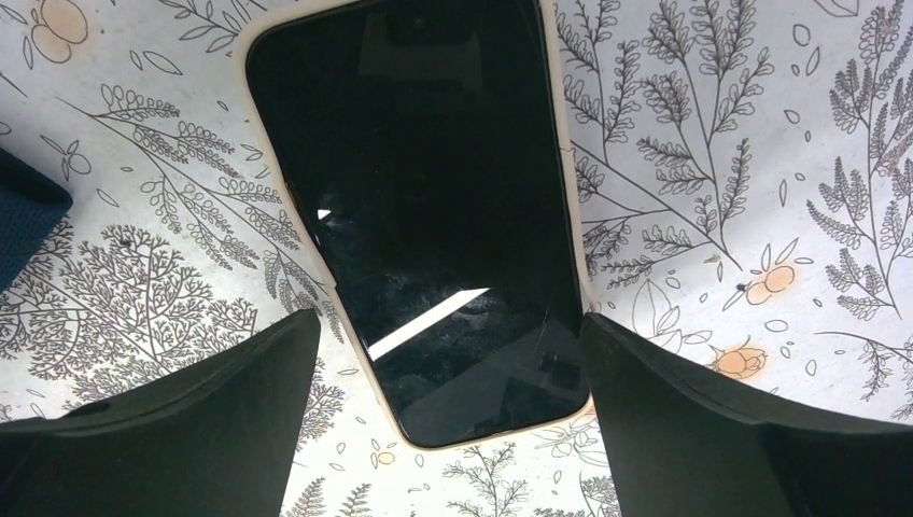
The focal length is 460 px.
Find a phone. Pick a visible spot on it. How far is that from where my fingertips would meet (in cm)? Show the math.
Where the fingertips would meet: at (451, 321), depth ≈ 14.9 cm
Phone: at (407, 97), depth ≈ 11.4 cm
Forward = object depth − fingertip depth = 11.4 − 14.9 = -3.5 cm
Right of the fingertips ≈ -1.0 cm
Down from the fingertips ≈ -6.0 cm
Total distance = √(forward² + right² + down²) = √((-3.5)² + (-1.0)² + (-6.0)²) = 7.0 cm
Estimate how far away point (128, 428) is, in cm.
6.4
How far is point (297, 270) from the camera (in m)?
0.147
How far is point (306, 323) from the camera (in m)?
0.138
